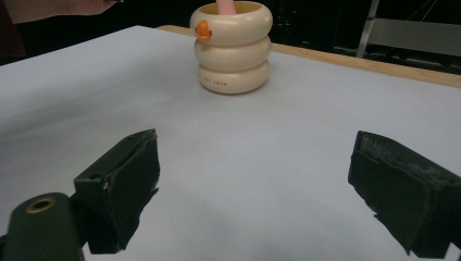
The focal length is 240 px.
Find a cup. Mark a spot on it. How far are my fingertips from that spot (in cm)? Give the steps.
Where the fingertips would meet: at (248, 143), depth ≈ 11.2 cm
Cup: at (233, 41), depth ≈ 27.2 cm
Forward = object depth − fingertip depth = 27.2 − 11.2 = 16.0 cm
Right of the fingertips ≈ -0.5 cm
Down from the fingertips ≈ -10.8 cm
Straight-line distance = √(forward² + right² + down²) = √(16.0² + (-0.5)² + (-10.8)²) = 19.3 cm
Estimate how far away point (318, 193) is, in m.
0.19
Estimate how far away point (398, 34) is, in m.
1.37
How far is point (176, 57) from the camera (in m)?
0.44
